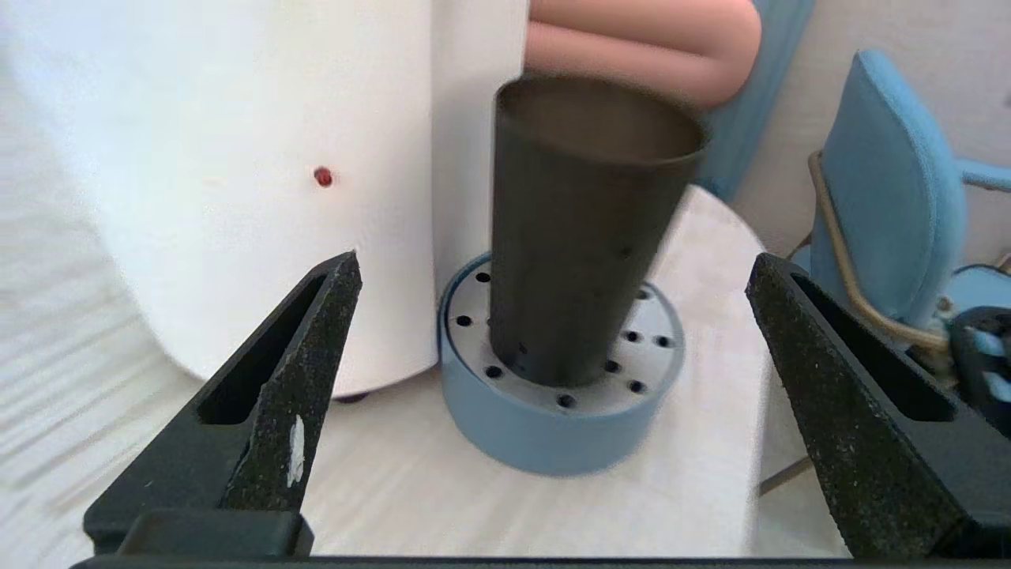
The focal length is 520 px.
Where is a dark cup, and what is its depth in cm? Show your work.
Pixel: (595, 137)
Opposite edges: (593, 379), (602, 80)
Apparent size = √((602 − 593)² + (379 − 80)²) = 299 px
Physical size ≈ 12.5 cm
Distance = focal length × physical size / apparent size = 520 × 12.5 / 299 = 21.7 cm
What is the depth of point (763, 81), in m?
1.031
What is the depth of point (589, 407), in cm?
22.6
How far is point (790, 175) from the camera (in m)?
1.137
